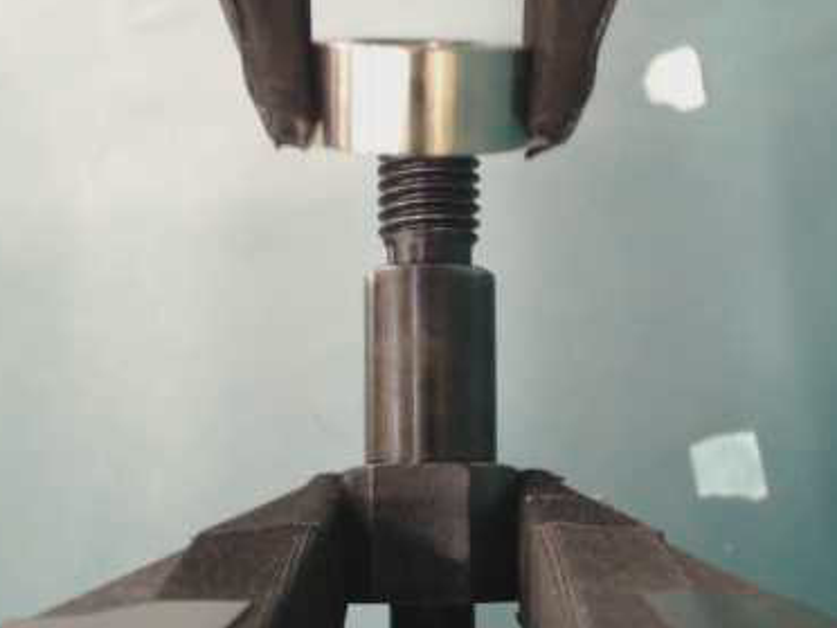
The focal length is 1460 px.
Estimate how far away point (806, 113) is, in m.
0.283
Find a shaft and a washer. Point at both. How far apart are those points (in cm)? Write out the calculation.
Shaft: at (430, 372), depth: about 15.4 cm
Washer: at (421, 95), depth: about 15.0 cm
Gap in the image plane: about 2.8 cm
Depth gap = 15.4 - 15.0 = 0.4 cm
Straight-line distance = sqrt(gap in the image plane^2 + depth gap^2) = sqrt(2.8^2 + 0.4^2) = 2.8 cm
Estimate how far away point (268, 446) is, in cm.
26.8
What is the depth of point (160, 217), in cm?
30.0
